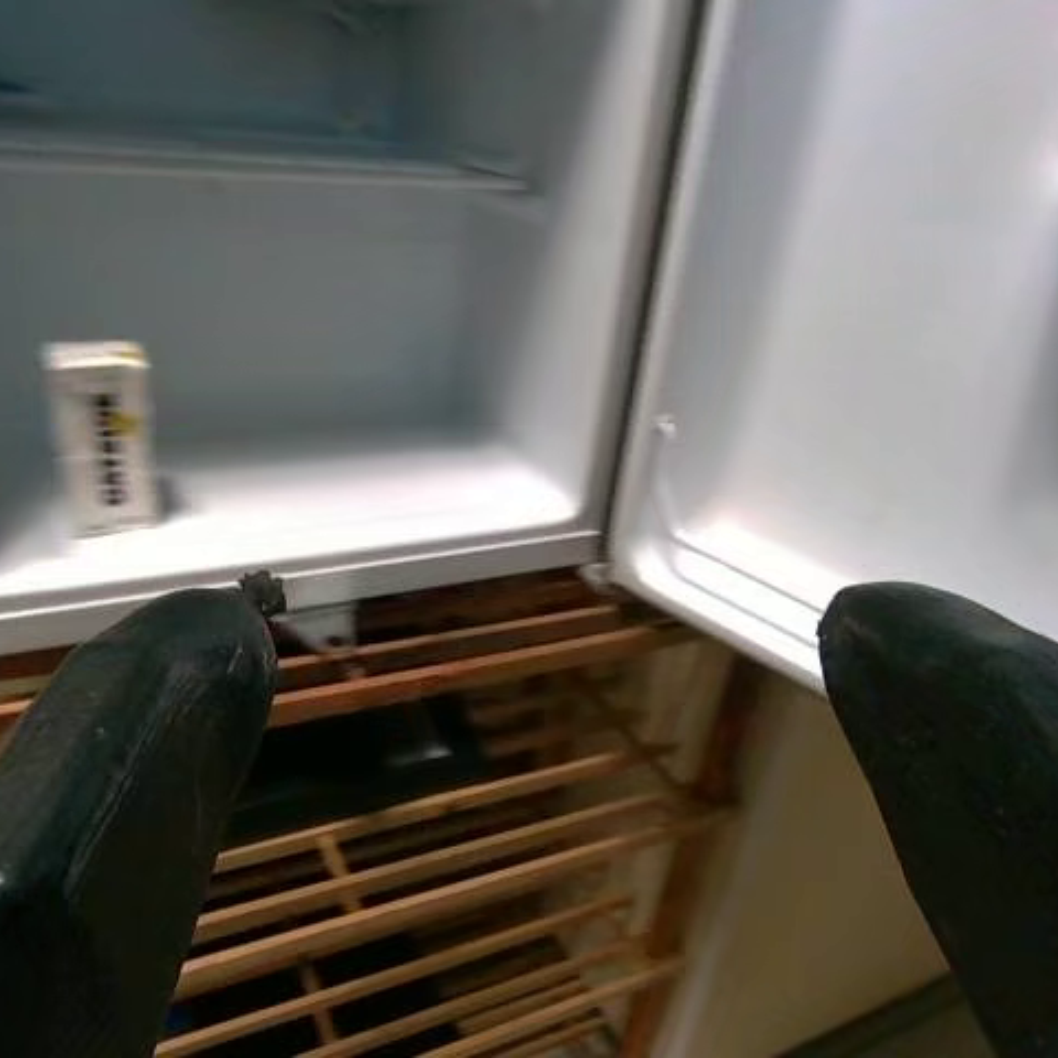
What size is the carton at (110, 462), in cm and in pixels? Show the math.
True size ≈ 9.9 cm
Opposite edges: (91, 342), (122, 529)
Apparent size = √((122 − 91)² + (529 − 342)²) = 190 px
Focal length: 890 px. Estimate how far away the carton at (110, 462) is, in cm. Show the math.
Distance = focal length × true size / apparent size = 890 × 9.9 / 190 = 46.4 cm
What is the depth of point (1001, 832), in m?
0.070
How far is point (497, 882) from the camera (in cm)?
57.6
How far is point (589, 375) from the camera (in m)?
0.528
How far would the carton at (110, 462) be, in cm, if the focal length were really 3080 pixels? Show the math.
Distance = focal length × true size / apparent size = 3080 × 9.9 / 190 = 160.5 cm
